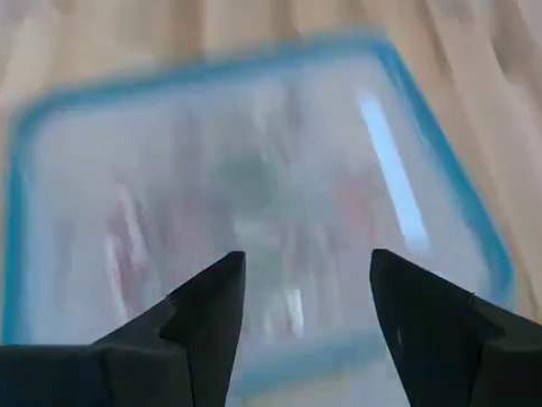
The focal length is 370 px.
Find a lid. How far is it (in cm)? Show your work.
Pixel: (271, 154)
Opposite edges: (7, 221), (489, 221)
Apparent size = 489 − 7 = 482 px
Physical size ≈ 34.2 cm
Distance = focal length × physical size / apparent size = 370 × 34.2 / 482 = 26.3 cm
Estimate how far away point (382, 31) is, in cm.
33.7
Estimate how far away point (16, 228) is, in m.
0.25
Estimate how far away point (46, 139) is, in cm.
28.6
